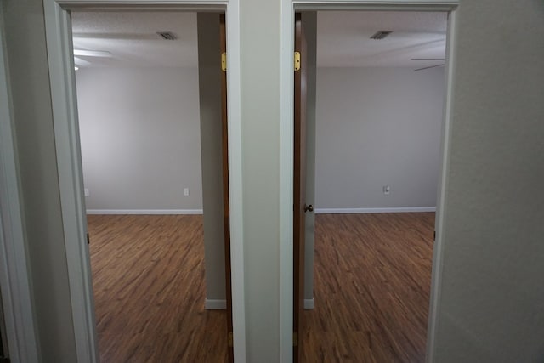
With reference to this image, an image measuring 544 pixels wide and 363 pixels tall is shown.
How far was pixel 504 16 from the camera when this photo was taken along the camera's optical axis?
1686 mm

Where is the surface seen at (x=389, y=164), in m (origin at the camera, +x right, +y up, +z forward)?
(1.96, 0.28, 5.88)

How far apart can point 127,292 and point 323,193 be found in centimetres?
357

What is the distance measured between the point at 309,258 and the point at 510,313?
1.37m

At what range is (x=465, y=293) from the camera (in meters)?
1.88

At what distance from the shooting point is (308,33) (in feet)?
8.87

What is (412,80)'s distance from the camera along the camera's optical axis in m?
5.68

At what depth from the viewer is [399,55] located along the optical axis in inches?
181

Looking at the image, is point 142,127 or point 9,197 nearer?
point 9,197

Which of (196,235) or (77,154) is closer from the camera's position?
(77,154)

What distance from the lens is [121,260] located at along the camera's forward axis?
3992 millimetres

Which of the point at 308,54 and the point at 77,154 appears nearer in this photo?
the point at 77,154

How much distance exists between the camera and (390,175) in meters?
5.91

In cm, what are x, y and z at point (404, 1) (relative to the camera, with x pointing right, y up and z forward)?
(61, 84, 164)

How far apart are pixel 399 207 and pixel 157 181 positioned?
410 centimetres

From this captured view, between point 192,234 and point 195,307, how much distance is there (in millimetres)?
2000

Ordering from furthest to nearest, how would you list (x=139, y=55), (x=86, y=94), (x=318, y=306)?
(x=86, y=94) → (x=139, y=55) → (x=318, y=306)

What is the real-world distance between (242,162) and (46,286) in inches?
47.5

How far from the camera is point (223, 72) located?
1739 mm

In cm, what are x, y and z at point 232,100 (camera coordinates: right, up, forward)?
(-19, 39, 171)

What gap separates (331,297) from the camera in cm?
314

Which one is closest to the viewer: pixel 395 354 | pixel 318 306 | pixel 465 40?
pixel 465 40

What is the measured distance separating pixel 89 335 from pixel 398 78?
5408mm
